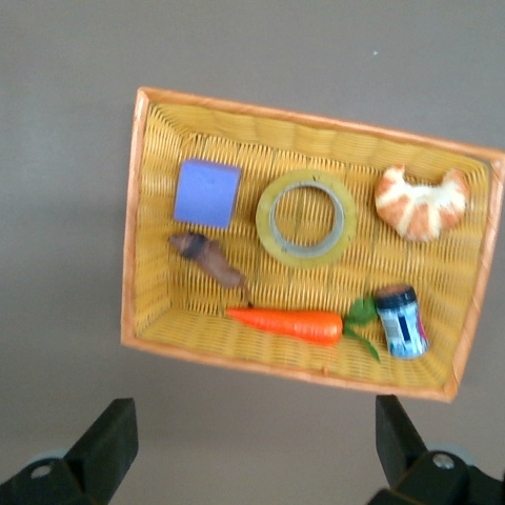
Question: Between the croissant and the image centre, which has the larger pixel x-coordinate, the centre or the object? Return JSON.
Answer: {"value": "the object"}

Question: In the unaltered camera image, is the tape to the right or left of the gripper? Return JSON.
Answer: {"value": "right"}

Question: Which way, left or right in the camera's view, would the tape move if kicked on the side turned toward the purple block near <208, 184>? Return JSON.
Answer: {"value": "right"}

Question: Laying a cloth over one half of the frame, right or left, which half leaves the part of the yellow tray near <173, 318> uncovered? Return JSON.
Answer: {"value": "right"}

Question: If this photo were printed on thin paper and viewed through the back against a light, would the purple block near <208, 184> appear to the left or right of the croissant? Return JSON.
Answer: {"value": "right"}

